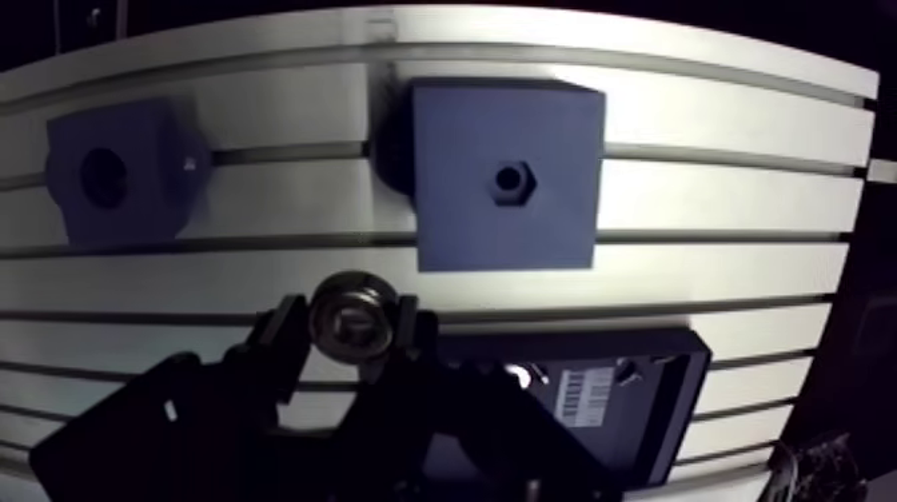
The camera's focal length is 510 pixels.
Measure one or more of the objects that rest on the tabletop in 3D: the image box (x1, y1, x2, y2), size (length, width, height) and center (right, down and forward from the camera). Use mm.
1. blue plastic block: [45, 99, 212, 248], [104, 77, 25], [-177, -45, 240] mm

